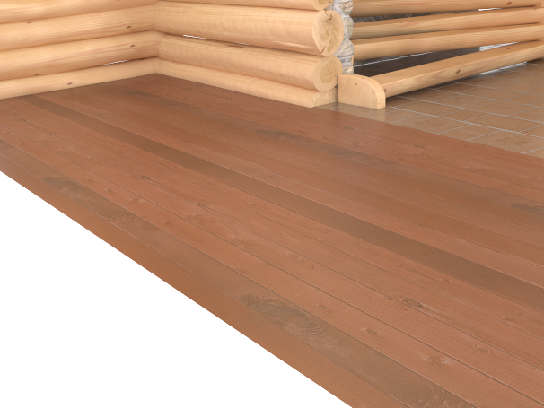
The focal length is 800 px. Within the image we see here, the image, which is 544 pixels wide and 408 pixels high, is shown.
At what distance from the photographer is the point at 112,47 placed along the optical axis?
9518 millimetres

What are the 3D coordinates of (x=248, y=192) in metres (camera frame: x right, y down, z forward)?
(-0.16, -0.08, 5.32)

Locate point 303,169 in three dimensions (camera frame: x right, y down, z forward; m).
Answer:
(0.22, -0.24, 5.74)

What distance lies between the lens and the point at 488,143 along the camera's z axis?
6161 millimetres

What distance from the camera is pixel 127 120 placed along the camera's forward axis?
7525 millimetres

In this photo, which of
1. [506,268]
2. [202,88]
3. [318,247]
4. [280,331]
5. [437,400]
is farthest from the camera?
[202,88]

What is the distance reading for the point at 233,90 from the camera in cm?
860

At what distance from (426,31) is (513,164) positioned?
364 centimetres

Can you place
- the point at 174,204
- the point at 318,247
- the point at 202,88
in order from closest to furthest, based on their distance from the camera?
1. the point at 318,247
2. the point at 174,204
3. the point at 202,88

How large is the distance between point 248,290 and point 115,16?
21.2 ft

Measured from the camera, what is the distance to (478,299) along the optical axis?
3713 mm

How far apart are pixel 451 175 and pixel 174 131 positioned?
262 cm

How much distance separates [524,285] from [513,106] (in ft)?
12.3

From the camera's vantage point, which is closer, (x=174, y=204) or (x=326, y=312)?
(x=326, y=312)

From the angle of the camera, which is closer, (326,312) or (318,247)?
(326,312)

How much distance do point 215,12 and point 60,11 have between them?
6.09 feet

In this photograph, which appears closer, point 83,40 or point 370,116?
point 370,116

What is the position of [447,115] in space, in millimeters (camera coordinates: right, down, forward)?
(1508, -766, 7054)

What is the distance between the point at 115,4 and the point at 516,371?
754 centimetres

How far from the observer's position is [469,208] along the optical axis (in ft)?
15.9

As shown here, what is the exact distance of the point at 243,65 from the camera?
8.46m

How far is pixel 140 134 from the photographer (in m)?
6.99

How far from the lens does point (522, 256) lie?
13.6 ft
